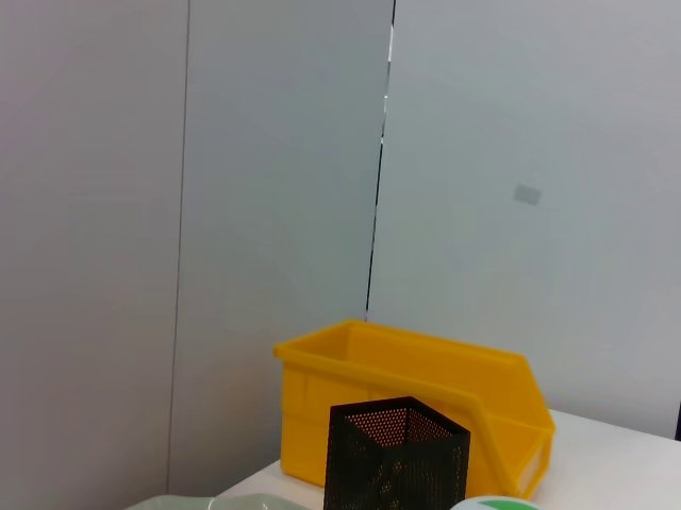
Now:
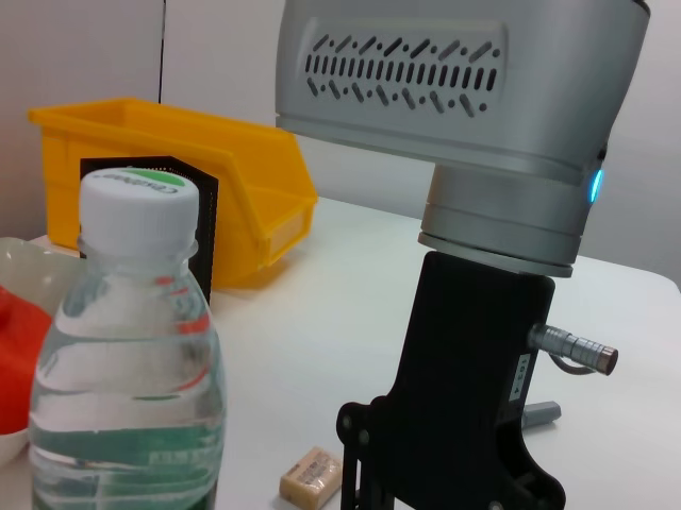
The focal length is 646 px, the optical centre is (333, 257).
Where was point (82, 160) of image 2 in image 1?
[332, 408]
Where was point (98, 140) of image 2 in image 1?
[337, 376]
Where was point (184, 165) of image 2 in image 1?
[426, 408]
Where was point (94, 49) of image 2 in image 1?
[319, 270]
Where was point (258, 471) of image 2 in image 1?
out of view
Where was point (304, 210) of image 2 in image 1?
[546, 445]
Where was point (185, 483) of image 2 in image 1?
out of view
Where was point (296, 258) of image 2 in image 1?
[536, 496]
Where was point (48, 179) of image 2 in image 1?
[286, 410]
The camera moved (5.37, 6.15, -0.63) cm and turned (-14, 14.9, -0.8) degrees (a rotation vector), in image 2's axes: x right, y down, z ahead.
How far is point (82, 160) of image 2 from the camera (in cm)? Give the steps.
Match in image 1: (332, 408)
Lens distortion: small
With the camera's turn undone = (332, 408) rotated by (14, -14.9, 0.8) degrees = (161, 248)
Disparity in y = 248 - 160 = 88 px
Pixels from centre = 248 - 257 = -9 px
Depth = (focal length * move down - pixels from centre * move ahead) / disparity = (646 * 6.15 - (-9) * (-0.63)) / 88 = (3972.9 - 5.67) / 88 = 3967.23 / 88 = 45.1 cm
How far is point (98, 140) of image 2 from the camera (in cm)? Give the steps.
Match in image 1: (337, 376)
Lens distortion: small
With the camera's turn undone = (337, 376) rotated by (14, -14.9, 0.8) degrees = (165, 216)
Disparity in y = 216 - 140 = 76 px
Pixels from centre = 216 - 257 = -41 px
Depth = (focal length * move down - pixels from centre * move ahead) / disparity = (646 * 6.15 - (-41) * (-0.63)) / 76 = (3972.9 - 25.83) / 76 = 3947.07 / 76 = 51.9 cm
